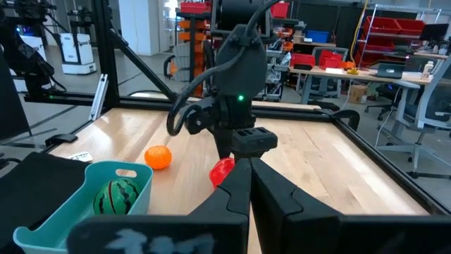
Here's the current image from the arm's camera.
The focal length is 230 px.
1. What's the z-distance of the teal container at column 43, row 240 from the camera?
259 millimeters.
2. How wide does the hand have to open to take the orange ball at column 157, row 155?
50 millimeters.
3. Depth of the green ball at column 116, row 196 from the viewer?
294 millimeters.
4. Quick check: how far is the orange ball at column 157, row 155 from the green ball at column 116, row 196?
147 millimeters.
